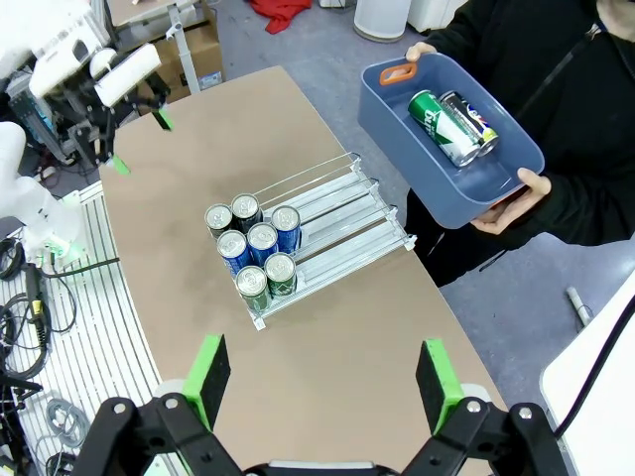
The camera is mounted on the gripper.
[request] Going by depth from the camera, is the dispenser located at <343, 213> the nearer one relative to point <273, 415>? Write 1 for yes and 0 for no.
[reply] 0
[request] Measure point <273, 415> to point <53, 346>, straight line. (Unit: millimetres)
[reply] About 648 millimetres.
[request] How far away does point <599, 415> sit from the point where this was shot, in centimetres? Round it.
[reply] Close to 62 centimetres.
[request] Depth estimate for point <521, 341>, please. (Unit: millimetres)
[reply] Somewhere near 1615 millimetres.
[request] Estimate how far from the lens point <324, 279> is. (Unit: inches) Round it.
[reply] 29 inches from the camera.
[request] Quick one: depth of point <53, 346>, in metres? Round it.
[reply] Approximately 0.76 metres.
